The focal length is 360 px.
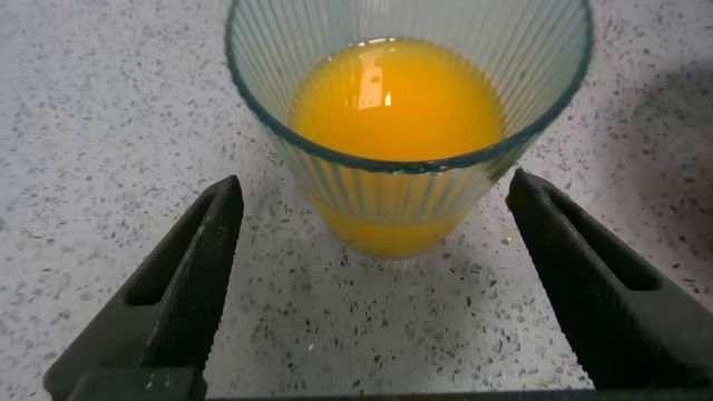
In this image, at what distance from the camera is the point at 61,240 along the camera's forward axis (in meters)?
0.19

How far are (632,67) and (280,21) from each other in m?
0.20

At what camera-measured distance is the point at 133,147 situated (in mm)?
205

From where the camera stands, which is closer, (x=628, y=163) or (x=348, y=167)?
(x=348, y=167)

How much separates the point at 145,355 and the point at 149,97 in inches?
7.68

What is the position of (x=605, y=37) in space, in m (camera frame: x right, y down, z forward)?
(0.150, -0.095, 0.208)

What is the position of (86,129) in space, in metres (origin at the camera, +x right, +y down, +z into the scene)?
(-0.157, -0.041, 0.212)

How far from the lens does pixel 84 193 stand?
196 mm

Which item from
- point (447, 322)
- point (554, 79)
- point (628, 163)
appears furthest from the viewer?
point (628, 163)

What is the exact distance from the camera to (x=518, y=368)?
5.81 inches

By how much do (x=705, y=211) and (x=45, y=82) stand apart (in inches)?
14.81

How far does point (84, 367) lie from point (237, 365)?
0.10 m

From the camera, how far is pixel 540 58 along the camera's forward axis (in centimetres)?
9.8

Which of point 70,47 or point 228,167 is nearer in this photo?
point 228,167

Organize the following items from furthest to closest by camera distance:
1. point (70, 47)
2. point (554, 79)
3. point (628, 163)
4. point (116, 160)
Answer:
point (70, 47), point (116, 160), point (628, 163), point (554, 79)

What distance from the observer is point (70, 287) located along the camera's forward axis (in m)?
0.17

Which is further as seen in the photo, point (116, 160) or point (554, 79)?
point (116, 160)

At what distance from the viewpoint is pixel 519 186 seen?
0.399ft

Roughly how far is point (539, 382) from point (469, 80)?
12.3cm

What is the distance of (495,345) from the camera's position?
0.497 feet

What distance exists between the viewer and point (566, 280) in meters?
0.10

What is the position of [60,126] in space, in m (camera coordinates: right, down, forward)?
(-0.174, -0.044, 0.215)

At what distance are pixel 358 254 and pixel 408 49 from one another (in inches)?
3.62
